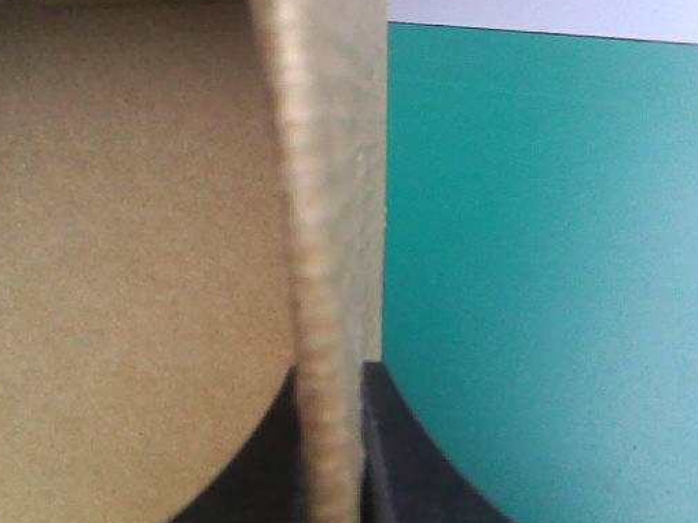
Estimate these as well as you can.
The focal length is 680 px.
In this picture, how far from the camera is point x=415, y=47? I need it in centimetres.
approximately 51.5 cm
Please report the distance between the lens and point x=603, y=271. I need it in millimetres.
approximately 374 mm
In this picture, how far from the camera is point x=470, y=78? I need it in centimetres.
approximately 47.7 cm
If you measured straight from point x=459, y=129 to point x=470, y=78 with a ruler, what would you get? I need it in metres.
approximately 0.045 m
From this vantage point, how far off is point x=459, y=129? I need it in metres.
approximately 0.459 m
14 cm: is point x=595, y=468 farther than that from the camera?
yes
